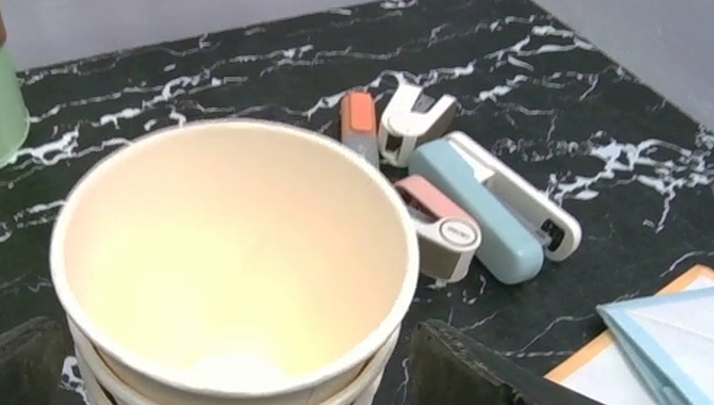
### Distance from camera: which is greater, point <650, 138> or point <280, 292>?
Point <650, 138>

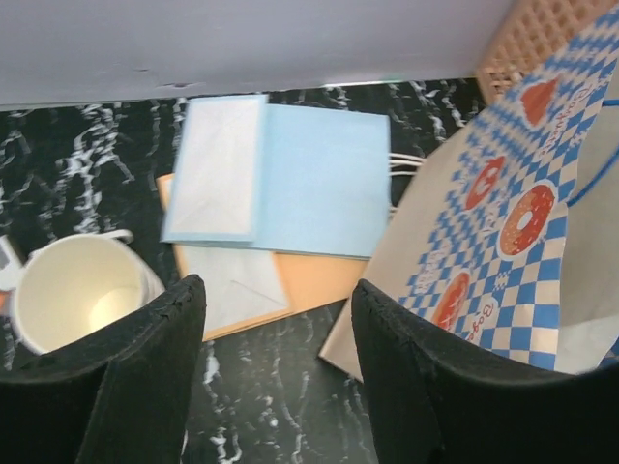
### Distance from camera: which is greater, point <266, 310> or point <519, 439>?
Point <266, 310>

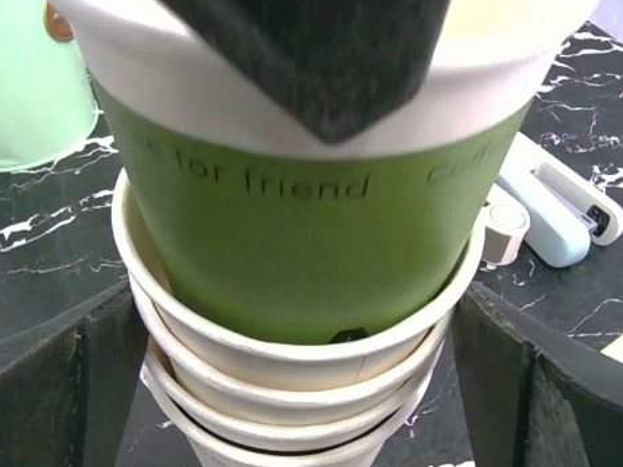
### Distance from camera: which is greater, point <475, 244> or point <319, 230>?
Point <475, 244>

